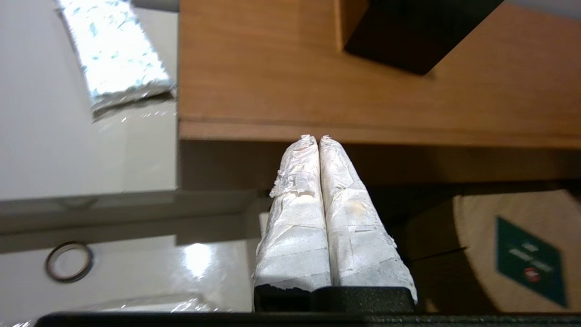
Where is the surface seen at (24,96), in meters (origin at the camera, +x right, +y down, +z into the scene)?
(-0.348, -0.087, 0.368)

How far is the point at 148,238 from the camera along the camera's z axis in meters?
0.528

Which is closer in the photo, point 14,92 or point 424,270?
point 14,92

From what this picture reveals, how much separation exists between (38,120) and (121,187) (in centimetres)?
13.5

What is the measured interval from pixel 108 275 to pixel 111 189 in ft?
0.711

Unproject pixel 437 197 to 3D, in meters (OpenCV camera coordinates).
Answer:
(0.292, 0.067, 0.598)

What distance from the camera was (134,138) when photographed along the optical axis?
395 millimetres

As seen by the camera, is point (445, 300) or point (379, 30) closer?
point (379, 30)

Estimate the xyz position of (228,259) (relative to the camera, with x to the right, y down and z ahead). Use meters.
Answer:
(-0.127, 0.183, 0.561)

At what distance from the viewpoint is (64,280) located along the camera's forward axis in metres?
0.455

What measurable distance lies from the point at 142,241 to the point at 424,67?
54.1cm

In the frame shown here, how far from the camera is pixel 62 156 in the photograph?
355mm

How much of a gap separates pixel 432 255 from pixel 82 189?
61.3cm

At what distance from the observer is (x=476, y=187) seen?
0.598 meters

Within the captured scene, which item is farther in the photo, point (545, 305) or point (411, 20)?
point (545, 305)

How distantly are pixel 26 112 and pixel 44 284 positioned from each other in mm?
273

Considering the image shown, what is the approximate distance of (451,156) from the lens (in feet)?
1.345

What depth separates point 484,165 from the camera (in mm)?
467

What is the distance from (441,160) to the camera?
0.416m

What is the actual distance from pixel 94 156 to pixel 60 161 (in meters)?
0.036

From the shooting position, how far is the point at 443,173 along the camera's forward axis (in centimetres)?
47.8
